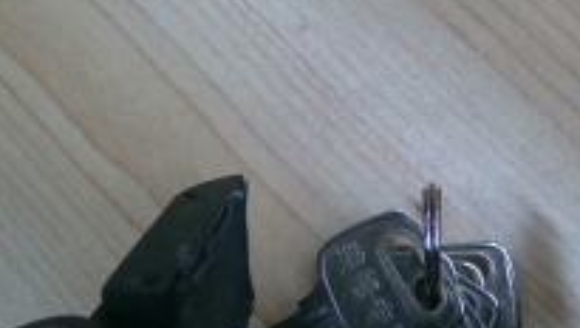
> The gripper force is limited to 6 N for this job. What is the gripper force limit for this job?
The gripper force limit is 6 N.
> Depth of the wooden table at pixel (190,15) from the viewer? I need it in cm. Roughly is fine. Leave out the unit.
13
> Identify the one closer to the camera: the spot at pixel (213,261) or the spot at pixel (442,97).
spot at pixel (213,261)
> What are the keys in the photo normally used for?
They are used to lock and unlock things such as doors.
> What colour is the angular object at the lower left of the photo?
Black
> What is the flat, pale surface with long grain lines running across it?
It is a wooden surface, most likely a table top.
